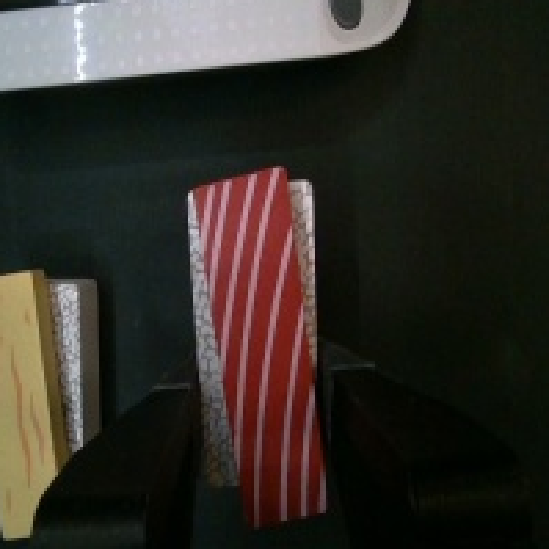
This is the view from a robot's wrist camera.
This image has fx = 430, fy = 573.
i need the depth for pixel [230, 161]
6.5 inches.

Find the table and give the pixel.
[489, 246]

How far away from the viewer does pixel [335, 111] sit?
6.5 inches.

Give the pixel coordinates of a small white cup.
I can't answer that: there isn't a small white cup in the photo.

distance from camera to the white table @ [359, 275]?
I can't see the white table here.

